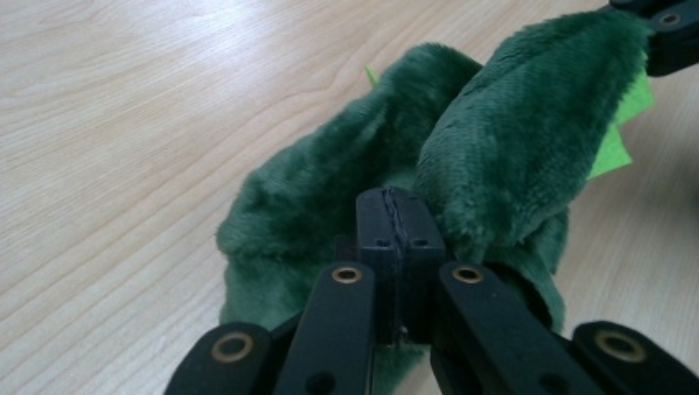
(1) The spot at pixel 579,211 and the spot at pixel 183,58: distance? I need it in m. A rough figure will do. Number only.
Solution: 0.26
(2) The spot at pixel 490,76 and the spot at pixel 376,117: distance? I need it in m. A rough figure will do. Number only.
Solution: 0.05
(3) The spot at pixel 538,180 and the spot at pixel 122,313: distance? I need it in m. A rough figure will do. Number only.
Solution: 0.17
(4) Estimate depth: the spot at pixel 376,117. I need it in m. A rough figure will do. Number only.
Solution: 0.15
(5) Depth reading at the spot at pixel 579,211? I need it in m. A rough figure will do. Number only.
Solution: 0.21
